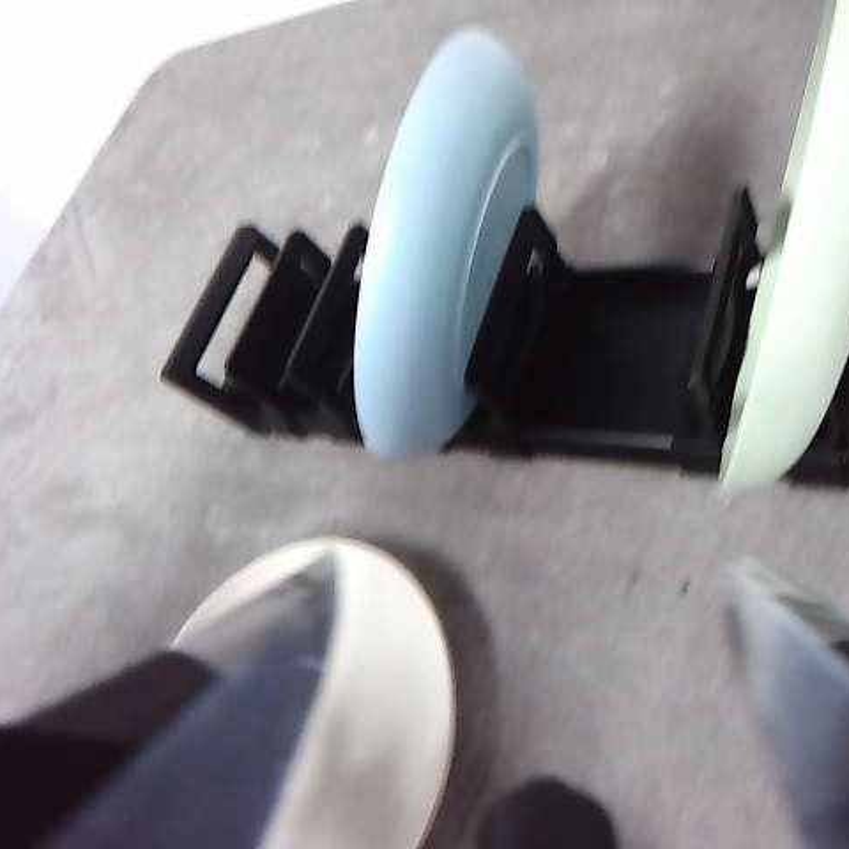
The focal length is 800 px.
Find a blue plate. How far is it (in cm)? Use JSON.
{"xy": [441, 248], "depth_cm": 29.0}
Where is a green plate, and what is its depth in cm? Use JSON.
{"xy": [821, 232], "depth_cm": 20.8}
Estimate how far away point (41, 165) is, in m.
0.91
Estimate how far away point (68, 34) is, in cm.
88.4
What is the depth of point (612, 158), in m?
0.51
